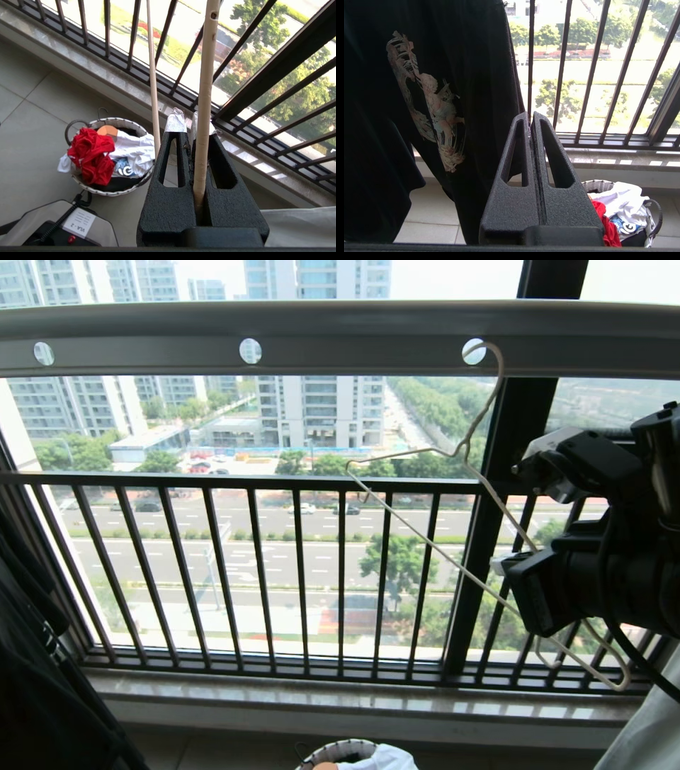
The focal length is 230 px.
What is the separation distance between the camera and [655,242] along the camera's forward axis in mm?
1109

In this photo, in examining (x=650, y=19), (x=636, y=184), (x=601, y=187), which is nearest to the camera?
(x=650, y=19)

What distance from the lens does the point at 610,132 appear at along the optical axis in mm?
1192

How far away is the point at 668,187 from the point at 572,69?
87.6cm

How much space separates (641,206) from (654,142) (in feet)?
1.420

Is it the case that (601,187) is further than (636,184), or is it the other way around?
(636,184)

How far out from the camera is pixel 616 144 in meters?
1.162

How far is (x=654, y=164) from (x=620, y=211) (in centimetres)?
40.0

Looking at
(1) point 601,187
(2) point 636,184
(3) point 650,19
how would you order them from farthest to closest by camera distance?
(2) point 636,184
(1) point 601,187
(3) point 650,19

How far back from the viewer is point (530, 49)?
34.92 inches

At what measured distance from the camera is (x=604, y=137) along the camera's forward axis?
1148 mm

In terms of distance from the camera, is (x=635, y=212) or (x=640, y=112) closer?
(x=635, y=212)

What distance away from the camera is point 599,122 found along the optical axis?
1142 millimetres

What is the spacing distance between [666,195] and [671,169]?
0.238 metres

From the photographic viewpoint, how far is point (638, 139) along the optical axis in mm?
1189

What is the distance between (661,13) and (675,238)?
1.049m

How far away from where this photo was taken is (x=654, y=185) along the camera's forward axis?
123.1cm

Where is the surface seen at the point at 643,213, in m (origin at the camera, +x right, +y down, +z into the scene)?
(0.499, 0.332, 0.860)

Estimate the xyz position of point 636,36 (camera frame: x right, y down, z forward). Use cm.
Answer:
(45.6, -32.8, 83.6)

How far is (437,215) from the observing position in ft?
4.073

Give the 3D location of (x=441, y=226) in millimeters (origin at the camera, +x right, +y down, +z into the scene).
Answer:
(-380, 536, 1202)

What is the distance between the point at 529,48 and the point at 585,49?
0.215m

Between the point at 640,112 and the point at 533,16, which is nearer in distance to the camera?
the point at 533,16
